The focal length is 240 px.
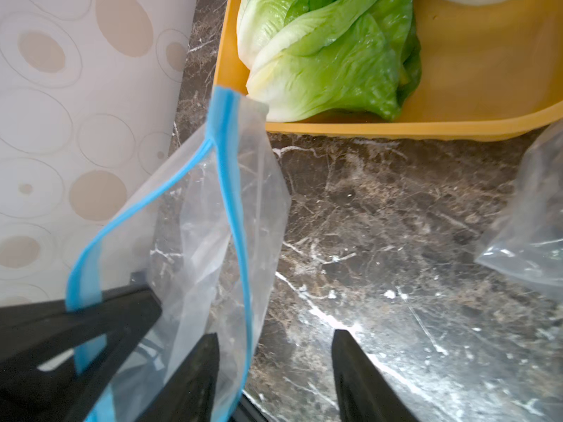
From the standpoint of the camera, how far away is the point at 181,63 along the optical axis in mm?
570

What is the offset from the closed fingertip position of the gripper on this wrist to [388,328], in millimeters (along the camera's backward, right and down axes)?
(-146, 110, 60)

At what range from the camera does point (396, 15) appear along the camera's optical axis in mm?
176

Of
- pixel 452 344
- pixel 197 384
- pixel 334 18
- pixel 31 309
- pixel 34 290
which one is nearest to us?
pixel 197 384

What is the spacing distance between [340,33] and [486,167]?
160 mm

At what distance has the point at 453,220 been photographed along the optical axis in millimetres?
216

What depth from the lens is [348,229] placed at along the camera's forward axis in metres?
0.271

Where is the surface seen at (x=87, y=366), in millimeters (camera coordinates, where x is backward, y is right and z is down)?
(-106, -89, 66)

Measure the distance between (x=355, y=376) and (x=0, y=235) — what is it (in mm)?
612

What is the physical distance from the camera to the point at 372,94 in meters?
0.181

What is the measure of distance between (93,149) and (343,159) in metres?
0.506

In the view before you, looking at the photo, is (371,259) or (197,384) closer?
(197,384)

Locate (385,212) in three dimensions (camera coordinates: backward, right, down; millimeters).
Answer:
(-250, 108, 1)

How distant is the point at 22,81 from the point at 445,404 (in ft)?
2.301

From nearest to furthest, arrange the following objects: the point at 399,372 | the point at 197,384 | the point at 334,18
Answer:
1. the point at 197,384
2. the point at 334,18
3. the point at 399,372

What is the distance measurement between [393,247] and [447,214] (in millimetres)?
54

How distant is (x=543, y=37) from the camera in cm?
18.5

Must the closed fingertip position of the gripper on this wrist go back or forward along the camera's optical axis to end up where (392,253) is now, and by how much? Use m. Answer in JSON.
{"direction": "forward", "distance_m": 0.148}

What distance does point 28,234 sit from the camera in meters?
0.428

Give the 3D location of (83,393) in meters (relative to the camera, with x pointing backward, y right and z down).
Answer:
(-0.100, -0.086, 0.074)

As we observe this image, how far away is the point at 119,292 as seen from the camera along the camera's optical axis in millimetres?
108

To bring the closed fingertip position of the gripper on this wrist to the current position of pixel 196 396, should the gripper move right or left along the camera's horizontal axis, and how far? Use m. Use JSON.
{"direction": "left", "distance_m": 0.024}

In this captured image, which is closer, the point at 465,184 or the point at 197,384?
the point at 197,384

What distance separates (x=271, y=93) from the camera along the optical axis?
0.245 m

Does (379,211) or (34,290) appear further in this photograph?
(34,290)

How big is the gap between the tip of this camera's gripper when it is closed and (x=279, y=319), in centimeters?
24.0

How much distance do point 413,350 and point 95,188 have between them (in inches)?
24.04
